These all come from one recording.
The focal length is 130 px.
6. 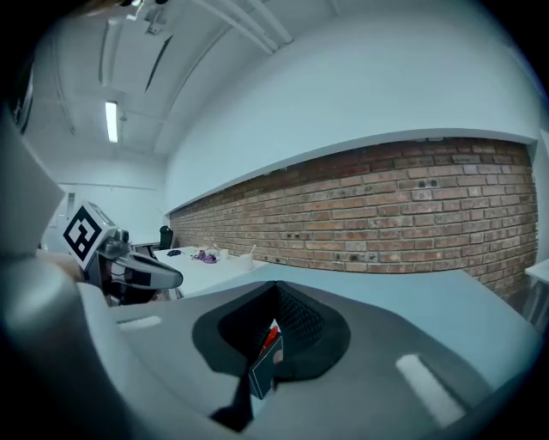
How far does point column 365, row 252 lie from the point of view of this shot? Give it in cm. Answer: 56.7cm or so.
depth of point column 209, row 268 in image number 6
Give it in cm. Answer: About 80.4cm.
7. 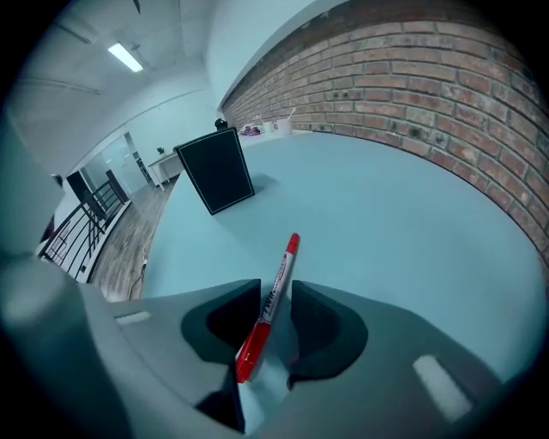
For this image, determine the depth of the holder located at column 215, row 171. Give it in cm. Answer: About 18.2cm.
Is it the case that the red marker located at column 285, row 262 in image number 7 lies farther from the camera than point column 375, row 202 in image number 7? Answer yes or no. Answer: no
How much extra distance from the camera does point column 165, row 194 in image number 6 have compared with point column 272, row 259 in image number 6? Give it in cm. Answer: It's 166.6cm deeper.
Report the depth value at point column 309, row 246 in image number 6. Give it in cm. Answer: About 74.4cm.
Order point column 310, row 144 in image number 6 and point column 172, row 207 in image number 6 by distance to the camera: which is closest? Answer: Point column 310, row 144 in image number 6 sits closer.
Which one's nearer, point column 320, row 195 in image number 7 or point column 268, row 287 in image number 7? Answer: point column 268, row 287 in image number 7
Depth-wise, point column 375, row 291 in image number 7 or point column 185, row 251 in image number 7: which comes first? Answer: Point column 375, row 291 in image number 7 is closer.
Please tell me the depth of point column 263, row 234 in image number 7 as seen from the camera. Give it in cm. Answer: 16.6cm from the camera.
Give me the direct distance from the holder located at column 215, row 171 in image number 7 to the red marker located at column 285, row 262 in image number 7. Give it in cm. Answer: The distance is about 16.4cm.
